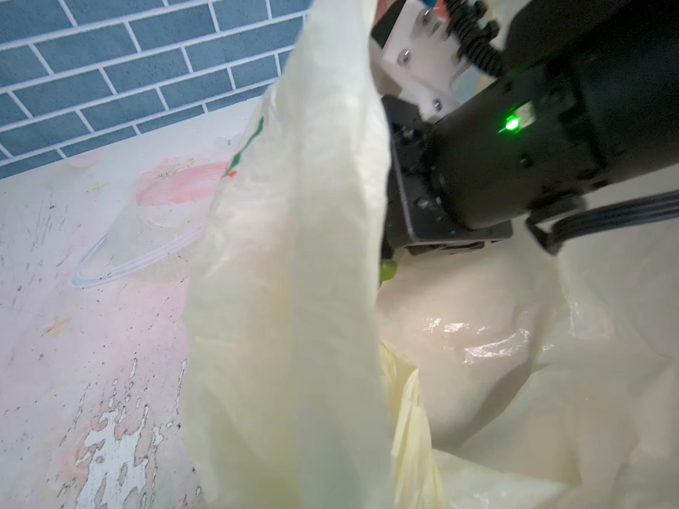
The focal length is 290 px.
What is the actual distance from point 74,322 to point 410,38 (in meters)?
0.36

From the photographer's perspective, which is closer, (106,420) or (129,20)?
(106,420)

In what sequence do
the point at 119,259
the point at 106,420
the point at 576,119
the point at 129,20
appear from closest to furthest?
1. the point at 576,119
2. the point at 106,420
3. the point at 119,259
4. the point at 129,20

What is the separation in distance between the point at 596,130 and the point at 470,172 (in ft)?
0.11

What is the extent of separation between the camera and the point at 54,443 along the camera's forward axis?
20.5 centimetres

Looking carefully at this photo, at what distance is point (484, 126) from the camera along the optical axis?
0.346 feet

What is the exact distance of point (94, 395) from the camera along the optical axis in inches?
8.91

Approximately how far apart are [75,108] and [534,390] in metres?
0.68

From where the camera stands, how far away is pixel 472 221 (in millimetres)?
120

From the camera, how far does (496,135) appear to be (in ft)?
0.33

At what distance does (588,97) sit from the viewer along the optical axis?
0.273 ft

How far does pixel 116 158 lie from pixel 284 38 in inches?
14.07

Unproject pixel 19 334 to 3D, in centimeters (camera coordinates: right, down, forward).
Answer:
(-31.6, 7.3, 26.6)

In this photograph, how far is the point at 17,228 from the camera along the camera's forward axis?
363mm

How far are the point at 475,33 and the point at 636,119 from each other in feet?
0.35

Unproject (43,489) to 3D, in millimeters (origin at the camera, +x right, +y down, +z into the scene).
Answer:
(-213, 158, 187)

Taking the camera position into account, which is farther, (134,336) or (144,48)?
(144,48)

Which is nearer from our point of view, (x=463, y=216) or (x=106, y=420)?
(x=463, y=216)

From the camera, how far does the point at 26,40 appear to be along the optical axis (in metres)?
0.39

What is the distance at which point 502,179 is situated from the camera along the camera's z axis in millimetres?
104

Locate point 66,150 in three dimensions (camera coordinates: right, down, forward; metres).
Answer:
(-0.457, -0.163, 0.475)

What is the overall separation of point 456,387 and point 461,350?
0.091 ft

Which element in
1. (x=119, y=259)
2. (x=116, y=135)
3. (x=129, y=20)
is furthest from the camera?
(x=116, y=135)
